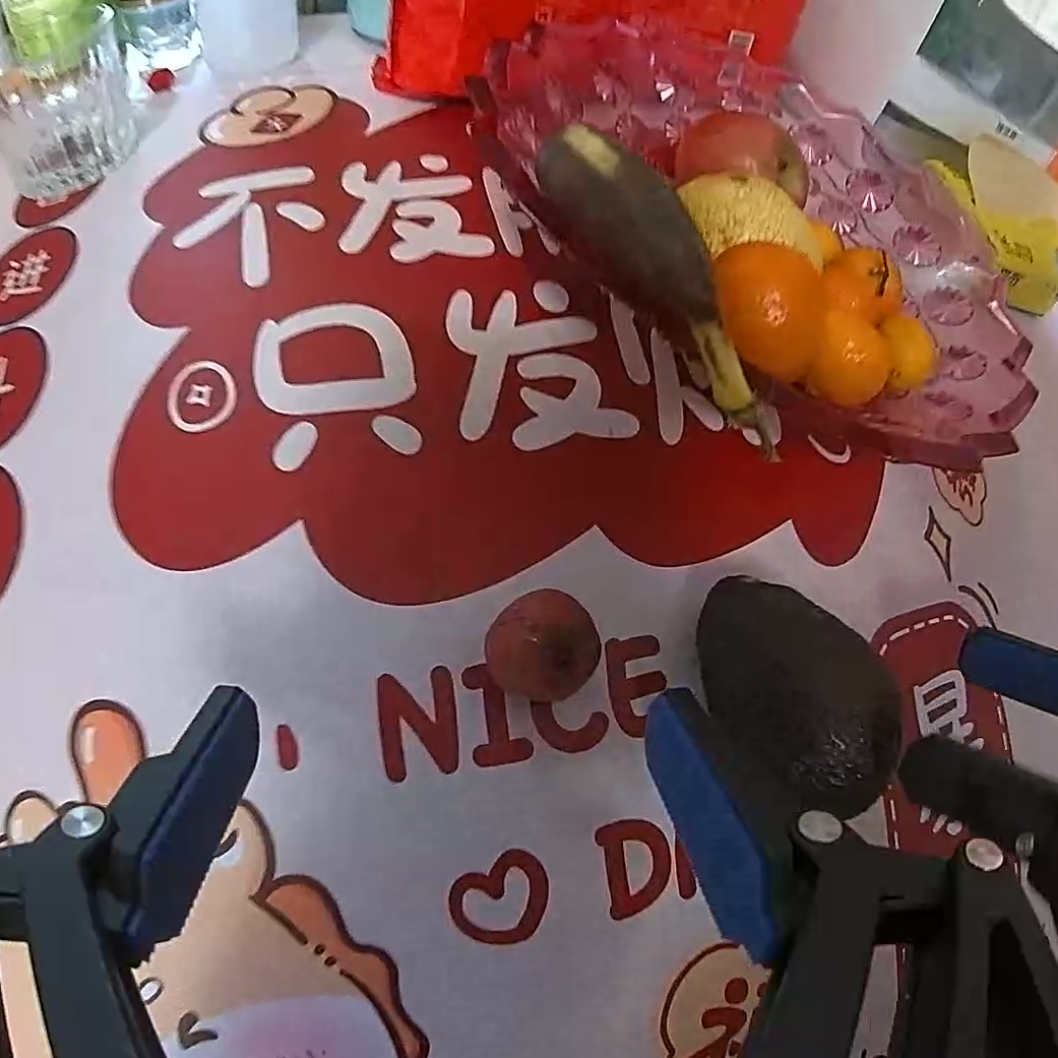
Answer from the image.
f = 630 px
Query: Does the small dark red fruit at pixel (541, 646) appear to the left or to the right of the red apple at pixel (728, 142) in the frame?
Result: left
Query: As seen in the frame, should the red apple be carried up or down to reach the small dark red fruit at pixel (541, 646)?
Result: down
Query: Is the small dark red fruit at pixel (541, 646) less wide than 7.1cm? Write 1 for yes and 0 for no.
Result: 1
